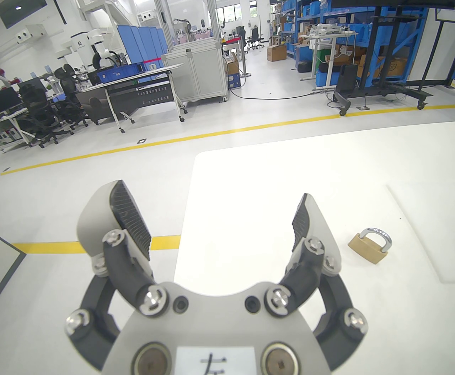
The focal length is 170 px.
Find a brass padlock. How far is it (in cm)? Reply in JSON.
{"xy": [369, 245], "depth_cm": 23.6}
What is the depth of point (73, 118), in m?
3.605
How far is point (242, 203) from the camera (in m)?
0.369
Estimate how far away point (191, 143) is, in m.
2.179
